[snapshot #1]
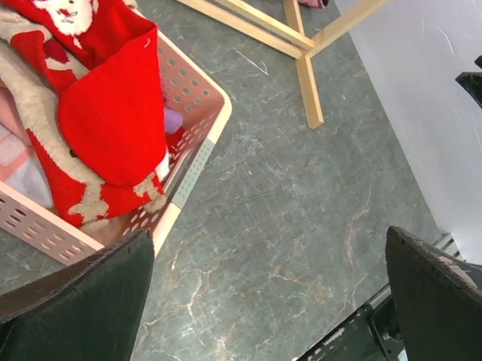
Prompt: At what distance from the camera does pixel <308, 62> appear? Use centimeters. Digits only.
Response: 66.4

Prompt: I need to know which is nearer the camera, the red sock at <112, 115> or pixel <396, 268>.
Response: pixel <396, 268>

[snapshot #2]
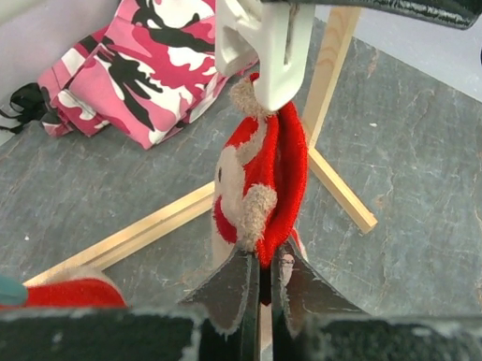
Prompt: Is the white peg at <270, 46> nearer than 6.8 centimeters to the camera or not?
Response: No.

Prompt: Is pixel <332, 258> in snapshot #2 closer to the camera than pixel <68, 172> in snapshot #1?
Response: No.

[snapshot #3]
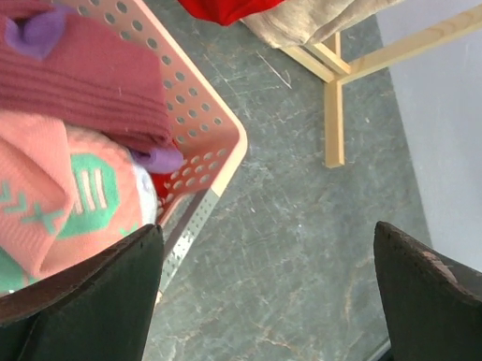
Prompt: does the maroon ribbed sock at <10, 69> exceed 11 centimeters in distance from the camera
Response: Yes.

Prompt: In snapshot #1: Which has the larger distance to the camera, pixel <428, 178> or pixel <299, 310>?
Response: pixel <428, 178>

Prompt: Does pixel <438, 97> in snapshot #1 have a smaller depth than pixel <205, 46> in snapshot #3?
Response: No.

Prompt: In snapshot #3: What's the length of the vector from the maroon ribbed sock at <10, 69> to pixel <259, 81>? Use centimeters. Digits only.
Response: 30.7

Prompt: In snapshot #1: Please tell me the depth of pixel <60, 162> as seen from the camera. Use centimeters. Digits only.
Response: 26.3

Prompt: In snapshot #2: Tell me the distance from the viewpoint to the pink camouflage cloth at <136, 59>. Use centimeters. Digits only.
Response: 53.6

